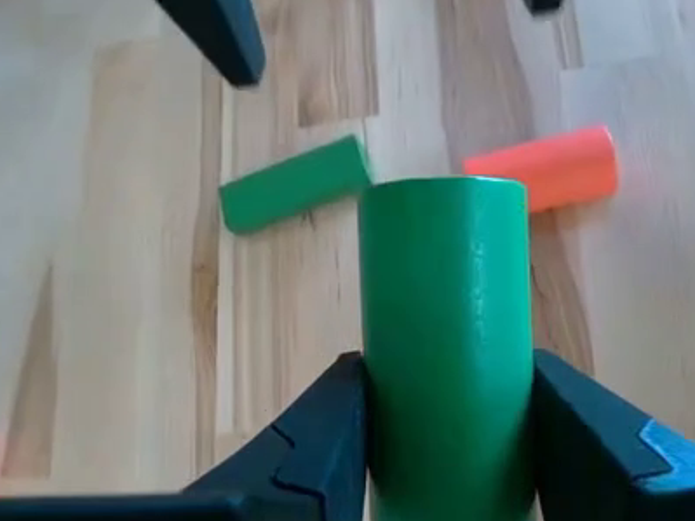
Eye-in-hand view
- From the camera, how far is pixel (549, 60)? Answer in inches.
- Its depth is about 10.6 inches.
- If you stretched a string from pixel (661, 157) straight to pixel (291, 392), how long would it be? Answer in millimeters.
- Around 200 millimeters.
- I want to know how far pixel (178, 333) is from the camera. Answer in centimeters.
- That's 29.3 centimeters.
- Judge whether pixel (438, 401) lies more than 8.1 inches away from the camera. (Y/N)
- N.
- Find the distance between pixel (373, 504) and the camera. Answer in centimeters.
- That's 9.5 centimeters.
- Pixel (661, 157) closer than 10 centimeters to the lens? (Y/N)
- N.
